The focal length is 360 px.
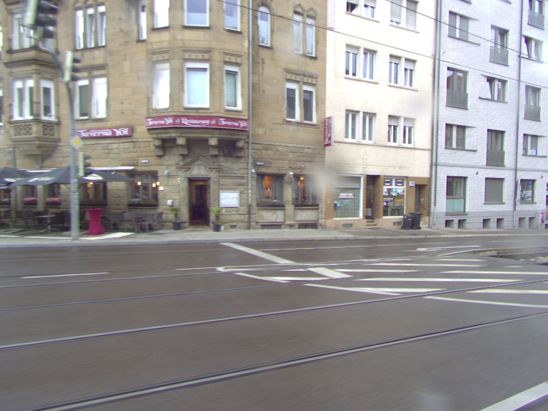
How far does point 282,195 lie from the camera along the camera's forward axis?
1938cm

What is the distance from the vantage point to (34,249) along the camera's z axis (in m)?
9.92

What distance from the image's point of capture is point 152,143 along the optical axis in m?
17.2

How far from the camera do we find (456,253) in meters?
11.6

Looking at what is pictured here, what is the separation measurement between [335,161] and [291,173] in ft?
8.96

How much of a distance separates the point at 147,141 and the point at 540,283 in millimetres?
16049

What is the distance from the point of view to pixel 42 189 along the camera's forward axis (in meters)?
19.6

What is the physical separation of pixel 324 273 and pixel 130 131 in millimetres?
13980

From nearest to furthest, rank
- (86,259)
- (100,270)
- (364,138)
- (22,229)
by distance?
(100,270) → (86,259) → (22,229) → (364,138)

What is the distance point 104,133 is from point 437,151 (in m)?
20.5

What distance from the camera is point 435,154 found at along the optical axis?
24254 millimetres

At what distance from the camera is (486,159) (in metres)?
27.0

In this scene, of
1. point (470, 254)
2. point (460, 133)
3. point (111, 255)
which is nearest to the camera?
point (111, 255)

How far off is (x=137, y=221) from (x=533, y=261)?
1482 centimetres

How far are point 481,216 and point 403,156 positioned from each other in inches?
367

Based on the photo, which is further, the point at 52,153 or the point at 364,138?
the point at 364,138

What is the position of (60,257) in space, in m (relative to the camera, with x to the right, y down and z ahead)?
(-5.31, 1.24, 8.71)

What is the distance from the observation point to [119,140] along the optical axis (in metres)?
18.0

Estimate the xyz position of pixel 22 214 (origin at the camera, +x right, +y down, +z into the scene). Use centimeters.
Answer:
(-1293, 44, 1802)

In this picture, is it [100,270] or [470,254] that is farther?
[470,254]

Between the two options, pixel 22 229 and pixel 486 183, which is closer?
pixel 22 229

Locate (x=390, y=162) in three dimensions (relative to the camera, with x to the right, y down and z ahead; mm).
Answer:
(7234, -2537, 22631)

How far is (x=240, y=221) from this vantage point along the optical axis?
18.1m
